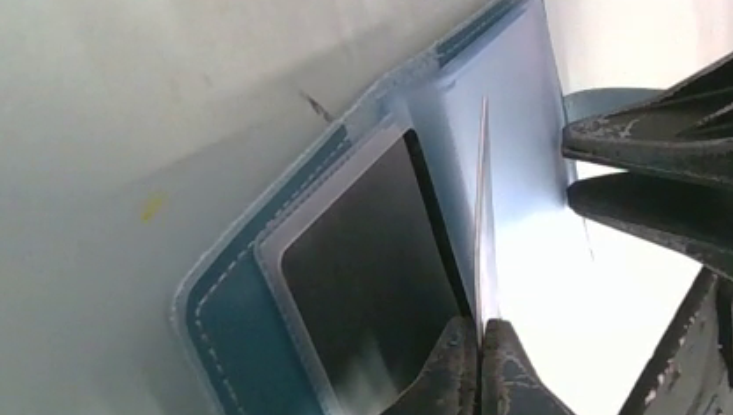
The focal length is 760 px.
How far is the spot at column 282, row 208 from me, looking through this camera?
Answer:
approximately 143 mm
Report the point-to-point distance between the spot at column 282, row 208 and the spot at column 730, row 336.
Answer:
approximately 357 mm
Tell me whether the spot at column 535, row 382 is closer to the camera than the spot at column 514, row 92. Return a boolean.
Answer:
true
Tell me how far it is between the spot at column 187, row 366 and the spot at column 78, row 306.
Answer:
approximately 22 mm
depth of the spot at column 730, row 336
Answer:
approximately 409 mm
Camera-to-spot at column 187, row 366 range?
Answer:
approximately 133 mm
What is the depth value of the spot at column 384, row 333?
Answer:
approximately 158 mm
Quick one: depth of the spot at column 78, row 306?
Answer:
approximately 119 mm
